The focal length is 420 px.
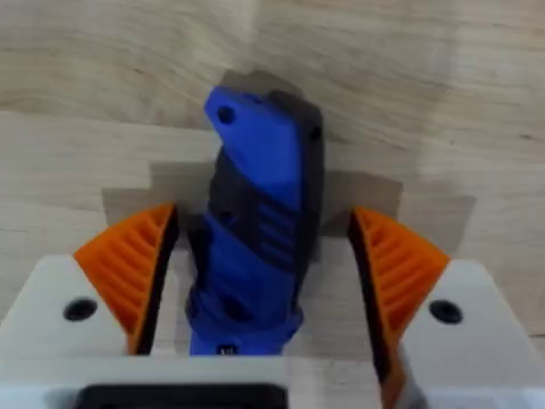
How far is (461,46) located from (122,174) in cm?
15.7

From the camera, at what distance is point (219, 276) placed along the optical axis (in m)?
0.177

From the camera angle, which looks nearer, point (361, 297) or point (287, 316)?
point (287, 316)

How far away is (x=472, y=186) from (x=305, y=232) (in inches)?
3.57

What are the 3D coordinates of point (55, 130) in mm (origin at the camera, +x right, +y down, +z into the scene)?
(-96, -33, 179)

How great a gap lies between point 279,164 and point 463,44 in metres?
0.092

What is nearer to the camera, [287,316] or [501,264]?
[287,316]

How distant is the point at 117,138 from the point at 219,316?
92mm

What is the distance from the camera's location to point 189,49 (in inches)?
6.54

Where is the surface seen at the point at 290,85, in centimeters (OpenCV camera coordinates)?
(0.7, -5.0, 17.6)

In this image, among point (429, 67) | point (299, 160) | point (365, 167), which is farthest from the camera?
point (365, 167)

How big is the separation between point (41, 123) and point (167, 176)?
5.9cm

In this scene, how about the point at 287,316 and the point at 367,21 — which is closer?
the point at 367,21

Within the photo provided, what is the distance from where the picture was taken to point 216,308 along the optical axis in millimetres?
183

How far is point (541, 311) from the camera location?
246 mm

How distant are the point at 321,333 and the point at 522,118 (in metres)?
0.151

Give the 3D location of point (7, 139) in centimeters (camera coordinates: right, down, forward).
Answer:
(-11.9, -2.9, 17.9)

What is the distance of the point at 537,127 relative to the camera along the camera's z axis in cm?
19.2

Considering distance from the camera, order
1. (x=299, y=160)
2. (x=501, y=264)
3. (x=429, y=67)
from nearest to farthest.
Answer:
(x=299, y=160) < (x=429, y=67) < (x=501, y=264)

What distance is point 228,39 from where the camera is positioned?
16.5cm

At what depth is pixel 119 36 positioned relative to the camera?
0.162 meters

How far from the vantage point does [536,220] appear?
216 mm

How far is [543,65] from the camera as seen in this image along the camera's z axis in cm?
17.8
